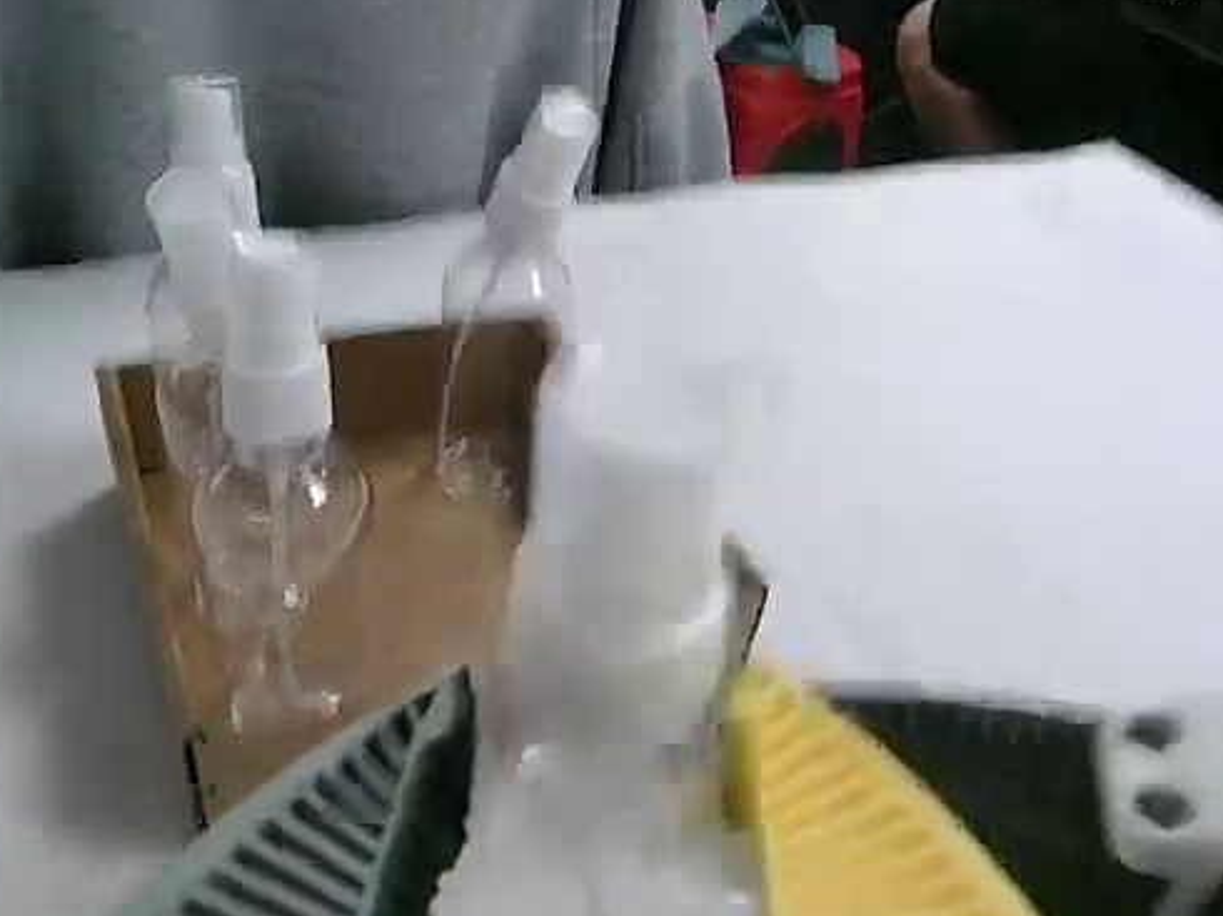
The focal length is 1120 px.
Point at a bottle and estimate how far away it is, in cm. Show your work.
Position in the image: (515, 275)
Opposite edges: (442, 283), (571, 301)
Span in the image = √((571 - 442)² + (301 - 283)²) = 130 px
Real span ≈ 4.1 cm
Depth = focal length · real span / span in the image = 1120 · 4.1 / 130 = 35.3 cm
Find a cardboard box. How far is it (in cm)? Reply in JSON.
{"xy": [438, 552], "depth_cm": 36.0}
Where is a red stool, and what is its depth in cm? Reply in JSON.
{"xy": [774, 103], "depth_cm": 172.5}
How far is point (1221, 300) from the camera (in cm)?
53.6
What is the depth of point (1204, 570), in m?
0.39
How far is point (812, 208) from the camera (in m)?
0.57
